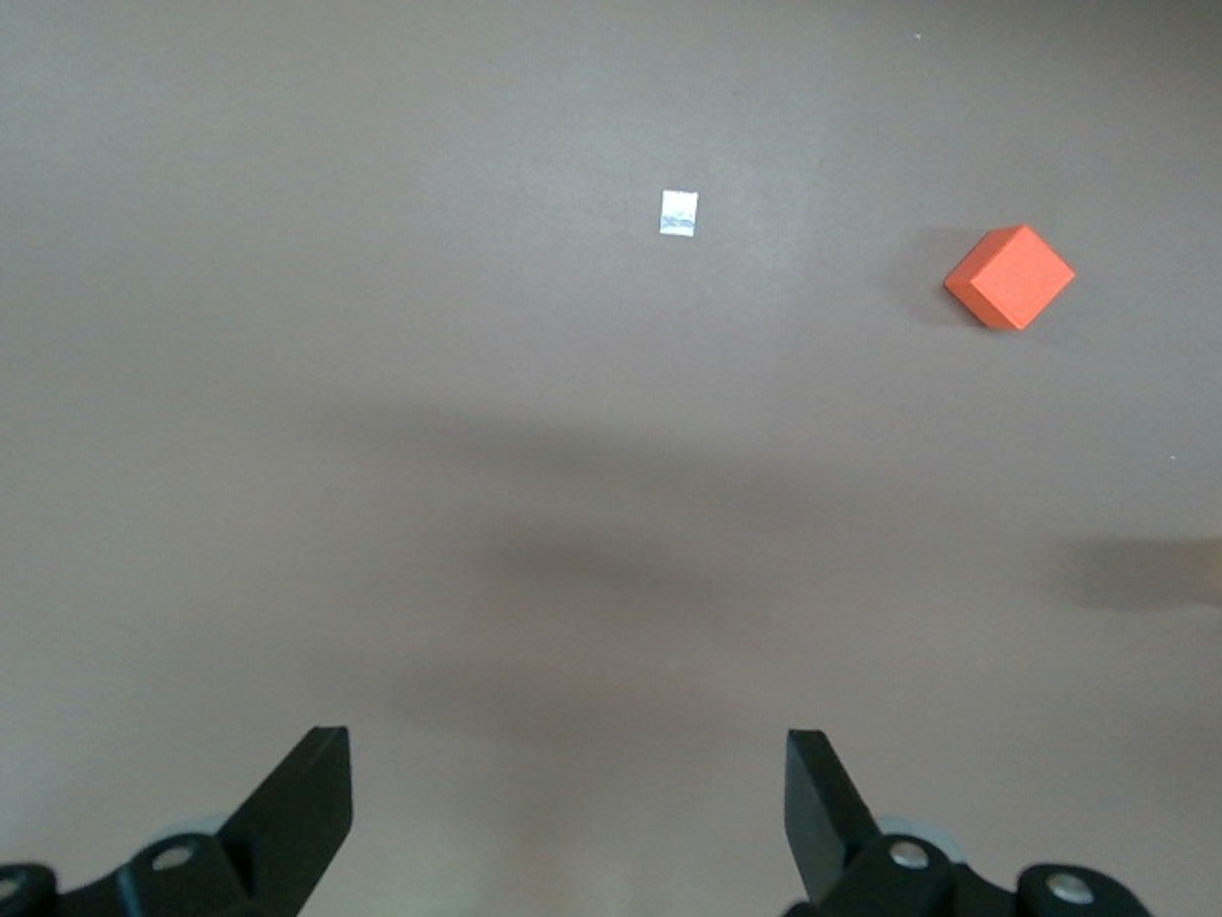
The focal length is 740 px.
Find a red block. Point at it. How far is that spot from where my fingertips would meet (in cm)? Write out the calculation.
Where the fingertips would meet: pixel (570, 746), depth ≈ 16.4 cm
Red block: pixel (1012, 276), depth ≈ 47.9 cm
Ahead = object depth - fingertip depth = 47.9 - 16.4 = 31.5 cm
Right of the fingertips ≈ 26.9 cm
Down from the fingertips ≈ -18.7 cm
Straight-line distance = √(ahead² + right² + down²) = √(31.5² + 26.9² + (-18.7)²) = 45.4 cm
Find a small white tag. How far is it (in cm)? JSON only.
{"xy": [676, 201], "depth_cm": 52.1}
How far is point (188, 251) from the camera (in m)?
0.542
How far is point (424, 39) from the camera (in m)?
0.503
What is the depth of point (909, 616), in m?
0.587
